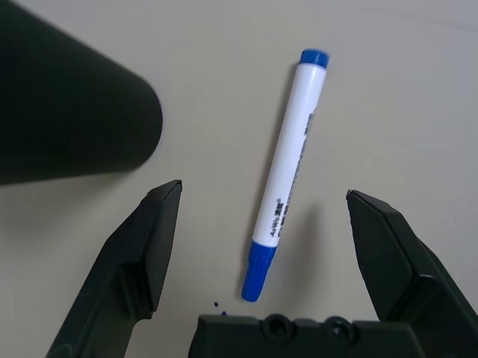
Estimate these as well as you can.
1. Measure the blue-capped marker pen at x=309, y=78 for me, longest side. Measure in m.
0.132 m
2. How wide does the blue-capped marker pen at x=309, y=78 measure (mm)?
14 mm
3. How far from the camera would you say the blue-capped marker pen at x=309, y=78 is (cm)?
14.0 cm
